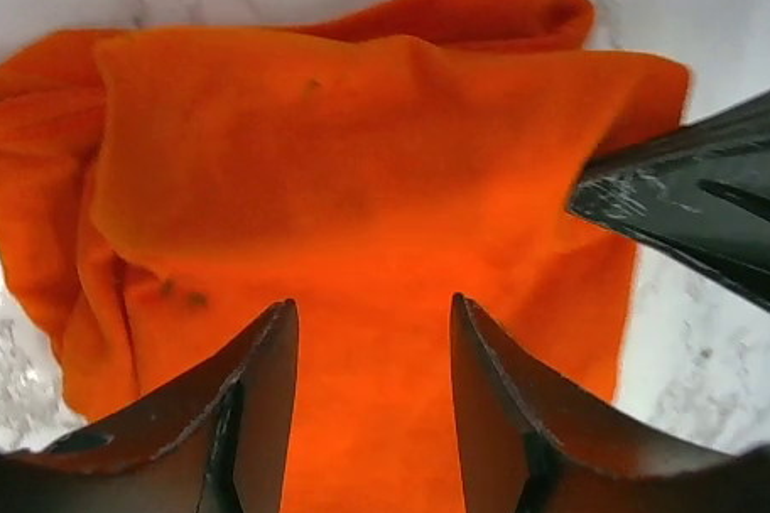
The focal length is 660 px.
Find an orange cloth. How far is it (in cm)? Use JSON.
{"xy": [374, 164], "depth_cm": 17.3}
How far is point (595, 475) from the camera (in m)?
0.049
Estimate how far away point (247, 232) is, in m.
0.169
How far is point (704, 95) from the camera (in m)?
0.283
